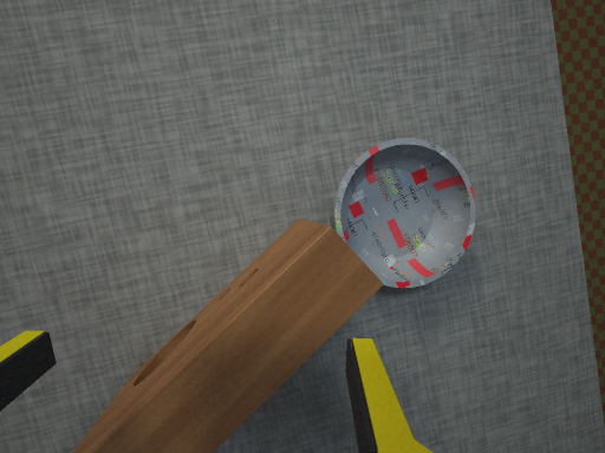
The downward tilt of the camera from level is 81°.
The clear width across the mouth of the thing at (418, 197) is 0.102 m.
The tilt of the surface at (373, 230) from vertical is 90°.
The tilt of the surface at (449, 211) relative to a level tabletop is 55°.
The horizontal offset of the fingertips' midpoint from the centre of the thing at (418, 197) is 0.138 m.
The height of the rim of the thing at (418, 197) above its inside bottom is 0.027 m.
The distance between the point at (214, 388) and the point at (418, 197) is 0.203 m.
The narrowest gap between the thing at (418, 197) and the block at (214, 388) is 0.005 m.
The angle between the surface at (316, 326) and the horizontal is 0°.
